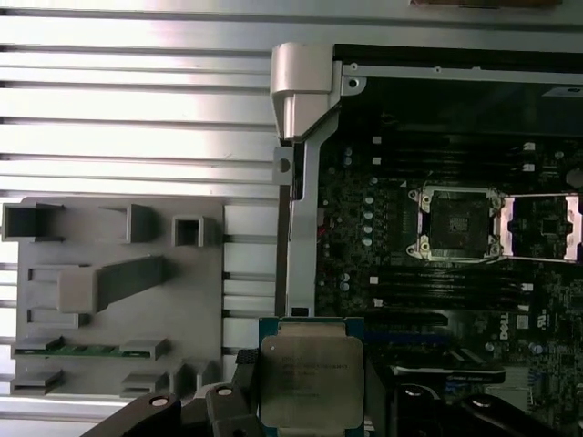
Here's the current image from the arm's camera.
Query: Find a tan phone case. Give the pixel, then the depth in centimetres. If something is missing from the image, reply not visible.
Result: not visible
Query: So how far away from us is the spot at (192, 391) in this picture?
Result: about 35.3 cm
